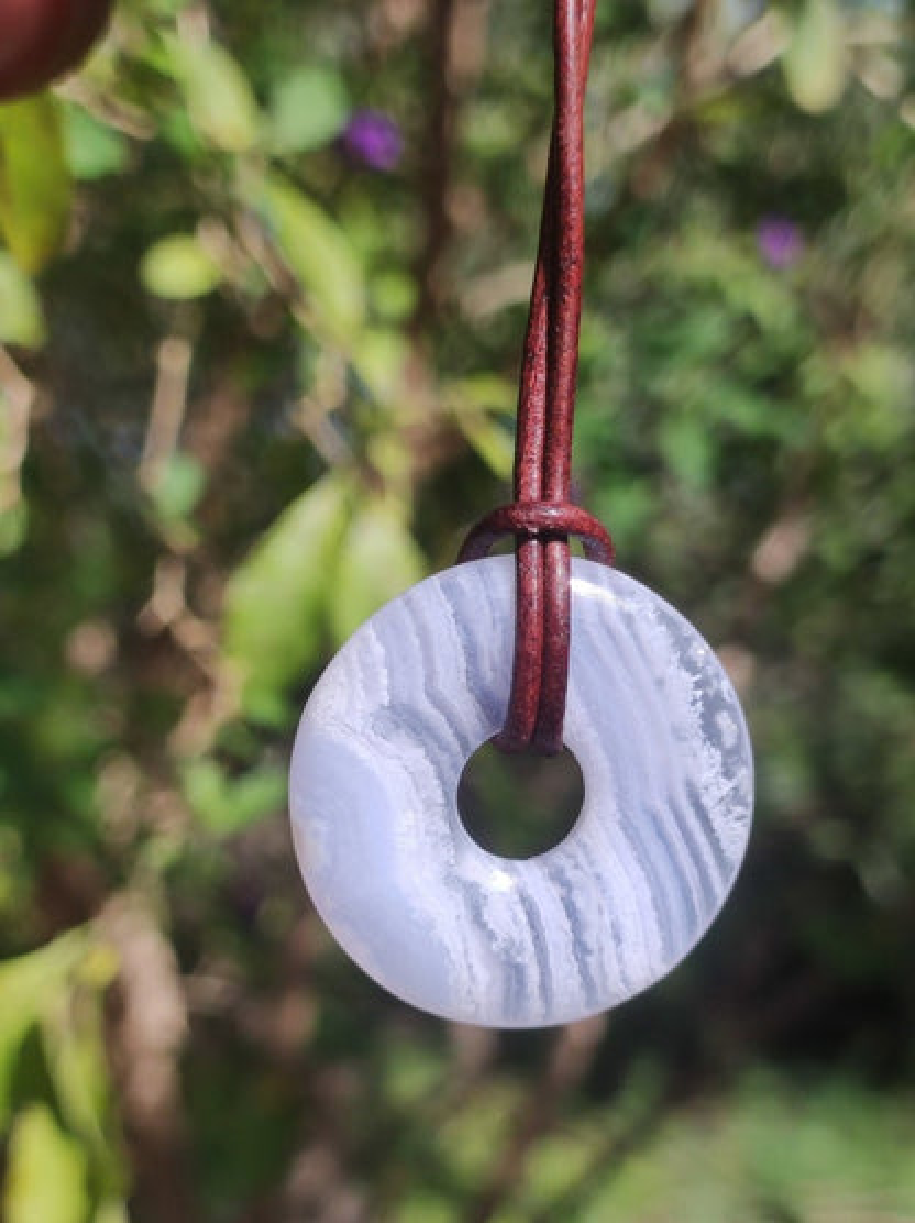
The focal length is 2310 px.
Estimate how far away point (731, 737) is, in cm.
15.0
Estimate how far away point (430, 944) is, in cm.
14.9
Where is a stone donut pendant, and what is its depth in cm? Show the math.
Location: (568, 887)
Opposite edges: (300, 856), (748, 742)
Apparent span = √((748 − 300)² + (856 − 742)²) = 462 px
Physical span ≈ 3.0 cm
Distance from the camera = focal length × physical span / apparent span = 2310 × 3.0 / 462 = 15.0 cm
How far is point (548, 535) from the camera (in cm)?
14.6
